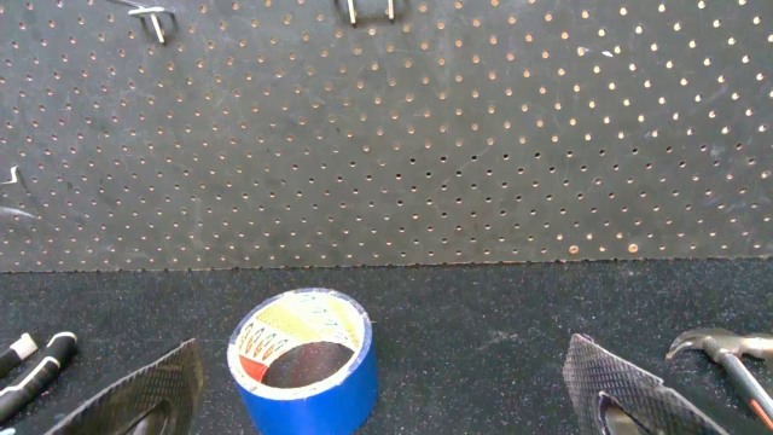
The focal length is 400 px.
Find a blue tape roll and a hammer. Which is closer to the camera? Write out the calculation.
Blue tape roll: at (320, 409), depth ≈ 21.6 cm
Hammer: at (715, 340), depth ≈ 25.8 cm
Comparison: 21.6 < 25.8
Closer: blue tape roll
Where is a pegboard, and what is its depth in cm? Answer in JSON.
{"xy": [492, 131], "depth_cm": 31.6}
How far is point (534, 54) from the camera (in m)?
0.289
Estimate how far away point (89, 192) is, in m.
0.378
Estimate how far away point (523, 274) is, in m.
0.352
